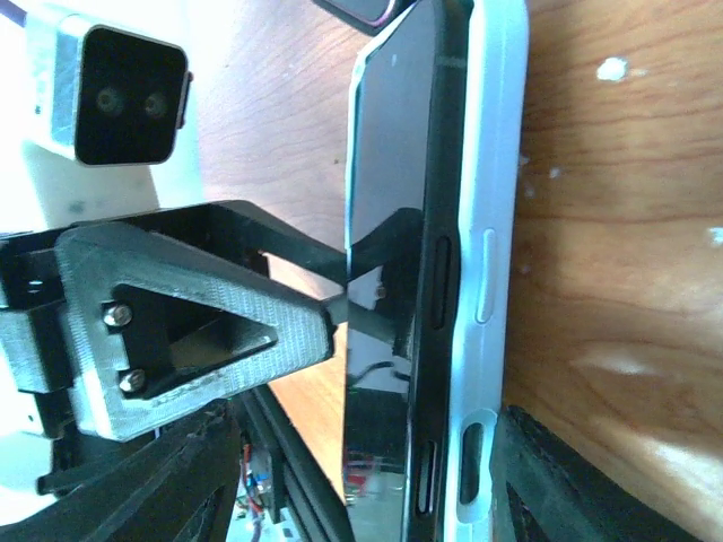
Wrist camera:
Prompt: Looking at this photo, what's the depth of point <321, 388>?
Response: 24 centimetres

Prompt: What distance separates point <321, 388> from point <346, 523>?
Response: 7 centimetres

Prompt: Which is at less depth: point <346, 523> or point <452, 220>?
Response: point <452, 220>

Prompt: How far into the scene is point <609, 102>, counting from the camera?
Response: 8 centimetres

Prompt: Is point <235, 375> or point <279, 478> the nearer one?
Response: point <235, 375>

